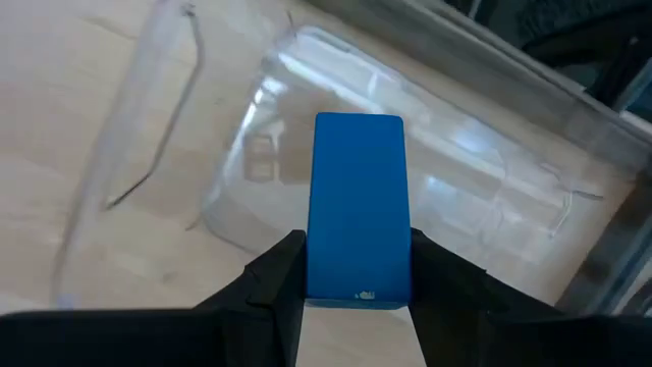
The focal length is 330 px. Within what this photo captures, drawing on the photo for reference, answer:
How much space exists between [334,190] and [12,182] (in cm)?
22.8

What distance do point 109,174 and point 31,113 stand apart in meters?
0.056

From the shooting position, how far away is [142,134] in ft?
0.668

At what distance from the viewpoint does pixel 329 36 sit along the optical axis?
7.77 inches

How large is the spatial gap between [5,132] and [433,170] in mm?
268

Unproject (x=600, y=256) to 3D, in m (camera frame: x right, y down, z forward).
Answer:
(0.195, 0.050, 0.232)

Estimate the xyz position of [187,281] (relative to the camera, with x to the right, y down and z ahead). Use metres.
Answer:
(-0.096, 0.066, 0.227)

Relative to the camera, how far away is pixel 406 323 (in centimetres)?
24.4

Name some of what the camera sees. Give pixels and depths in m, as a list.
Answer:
- blue block (358, 208): 0.094 m

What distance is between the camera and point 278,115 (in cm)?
20.6

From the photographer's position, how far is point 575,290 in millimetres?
239

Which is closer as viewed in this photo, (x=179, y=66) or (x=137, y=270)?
(x=179, y=66)

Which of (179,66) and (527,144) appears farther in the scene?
(527,144)

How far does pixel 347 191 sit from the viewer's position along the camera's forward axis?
9.6 cm

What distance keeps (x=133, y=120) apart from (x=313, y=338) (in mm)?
192

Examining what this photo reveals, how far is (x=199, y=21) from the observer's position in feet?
0.629

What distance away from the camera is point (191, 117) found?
0.667 ft

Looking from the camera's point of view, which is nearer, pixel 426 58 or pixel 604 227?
pixel 426 58
